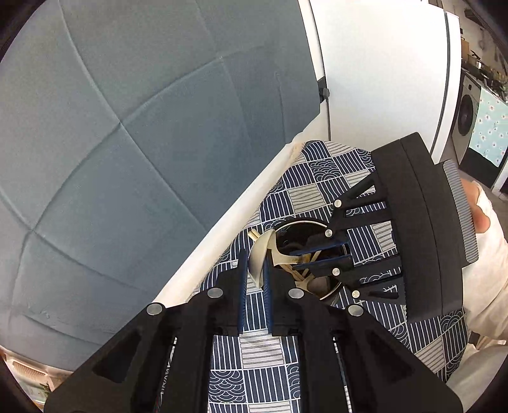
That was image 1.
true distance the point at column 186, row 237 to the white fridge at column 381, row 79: 75.9 cm
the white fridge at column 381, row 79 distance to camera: 44.9 cm
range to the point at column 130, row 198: 26.2 cm
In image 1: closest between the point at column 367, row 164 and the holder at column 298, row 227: the holder at column 298, row 227
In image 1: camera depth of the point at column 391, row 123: 54.8 cm
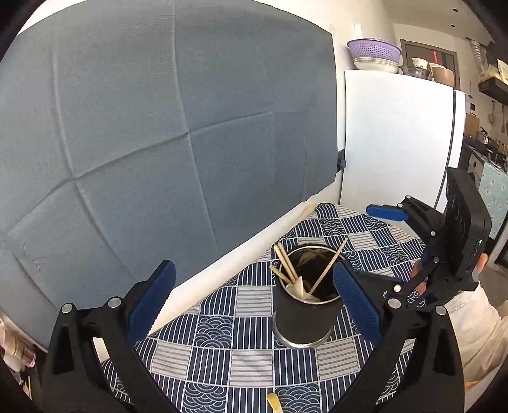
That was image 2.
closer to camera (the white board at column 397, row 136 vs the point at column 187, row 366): the point at column 187, row 366
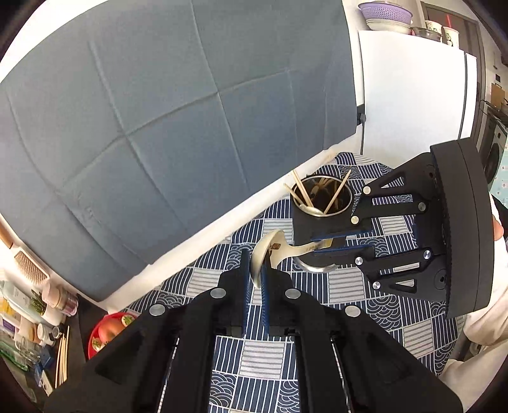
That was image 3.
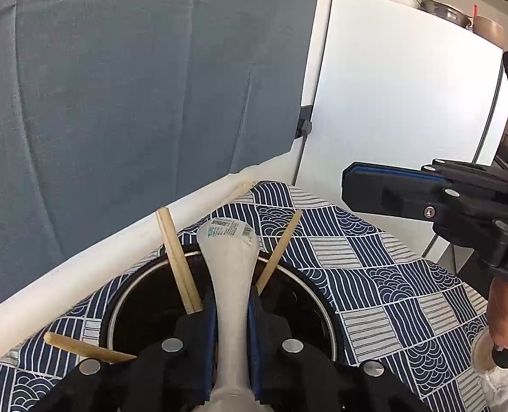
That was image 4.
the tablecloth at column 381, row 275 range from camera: 37.2 cm
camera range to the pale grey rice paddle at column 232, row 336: 9.0 cm
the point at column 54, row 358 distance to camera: 17.9 cm
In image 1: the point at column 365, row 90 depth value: 52.4 cm
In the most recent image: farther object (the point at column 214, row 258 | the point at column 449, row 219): the point at column 214, row 258
